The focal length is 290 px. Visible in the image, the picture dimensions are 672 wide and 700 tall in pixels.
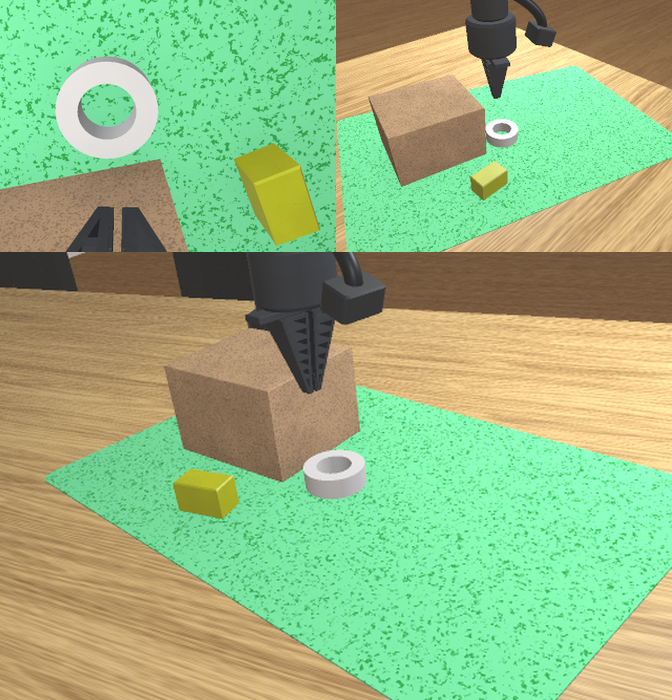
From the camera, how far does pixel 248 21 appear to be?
0.17m

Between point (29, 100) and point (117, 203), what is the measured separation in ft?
0.26

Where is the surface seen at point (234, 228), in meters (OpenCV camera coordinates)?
(0.044, 0.071, 0.222)

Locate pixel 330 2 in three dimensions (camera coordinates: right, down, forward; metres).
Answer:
(0.089, -0.070, 0.173)

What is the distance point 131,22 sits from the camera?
15.7 centimetres

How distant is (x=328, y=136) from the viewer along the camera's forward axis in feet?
0.67

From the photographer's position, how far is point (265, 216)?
0.18 meters

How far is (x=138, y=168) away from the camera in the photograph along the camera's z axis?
183 mm

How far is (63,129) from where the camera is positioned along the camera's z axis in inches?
6.04

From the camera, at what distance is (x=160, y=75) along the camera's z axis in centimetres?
17.1

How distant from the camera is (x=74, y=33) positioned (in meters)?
0.15

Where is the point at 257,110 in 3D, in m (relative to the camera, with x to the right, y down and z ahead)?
(0.053, -0.011, 0.190)

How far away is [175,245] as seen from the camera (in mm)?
126
